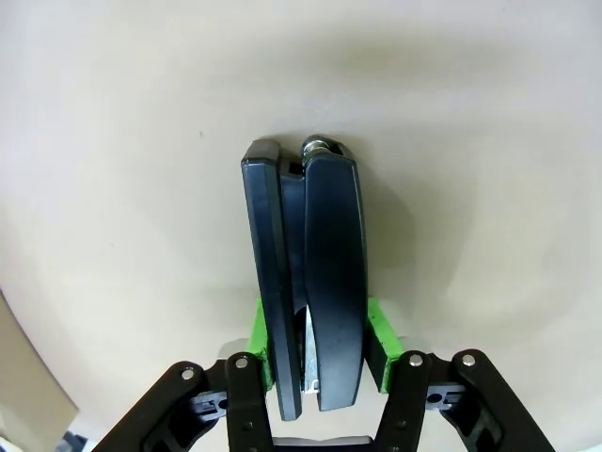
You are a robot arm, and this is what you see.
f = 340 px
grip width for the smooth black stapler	3.5 centimetres.
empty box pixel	Not visible.
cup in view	No.
